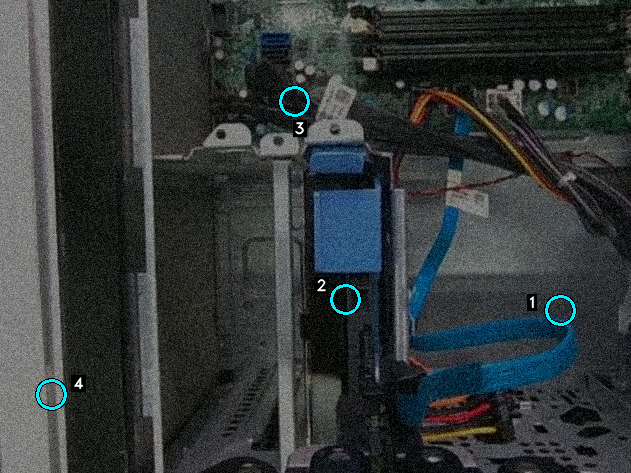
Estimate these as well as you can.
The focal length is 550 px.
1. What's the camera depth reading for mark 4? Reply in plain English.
The z-distance from the camera to mark 4 is 358 millimetres.
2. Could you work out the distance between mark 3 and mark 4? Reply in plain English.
From mark 3 to mark 4 it is 251 millimetres.
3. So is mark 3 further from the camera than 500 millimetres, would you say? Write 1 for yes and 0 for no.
0
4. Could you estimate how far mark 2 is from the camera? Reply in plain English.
Mark 2 has a depth from the camera of 180 millimetres.
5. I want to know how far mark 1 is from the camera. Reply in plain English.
The photo places mark 1 at a depth of 324 millimetres.
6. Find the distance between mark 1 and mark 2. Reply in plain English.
The distance of mark 1 from mark 2 is about 201 millimetres.
